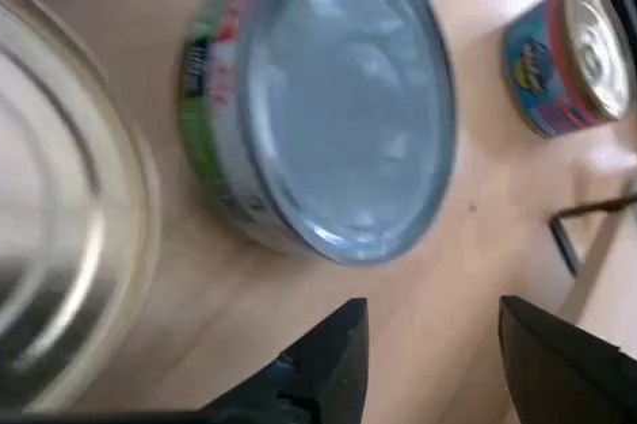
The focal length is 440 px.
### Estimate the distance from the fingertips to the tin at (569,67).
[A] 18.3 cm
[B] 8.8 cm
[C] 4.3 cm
A

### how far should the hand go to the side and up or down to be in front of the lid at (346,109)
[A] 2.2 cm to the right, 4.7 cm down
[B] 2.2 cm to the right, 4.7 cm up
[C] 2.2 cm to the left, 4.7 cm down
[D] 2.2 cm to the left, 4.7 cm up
D

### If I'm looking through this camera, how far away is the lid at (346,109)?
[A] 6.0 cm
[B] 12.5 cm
B

